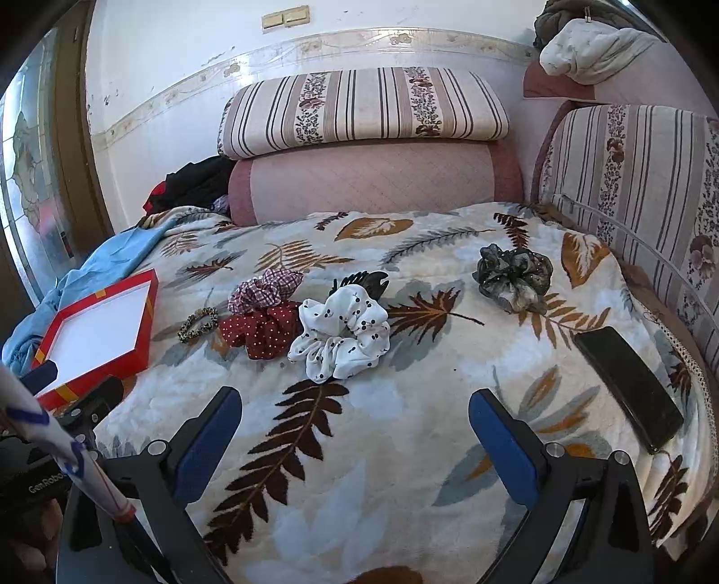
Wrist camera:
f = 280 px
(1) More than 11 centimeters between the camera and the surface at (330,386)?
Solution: yes
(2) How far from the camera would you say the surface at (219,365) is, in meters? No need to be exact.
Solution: 0.26 meters
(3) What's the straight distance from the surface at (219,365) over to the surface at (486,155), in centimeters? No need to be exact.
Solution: 72 centimeters
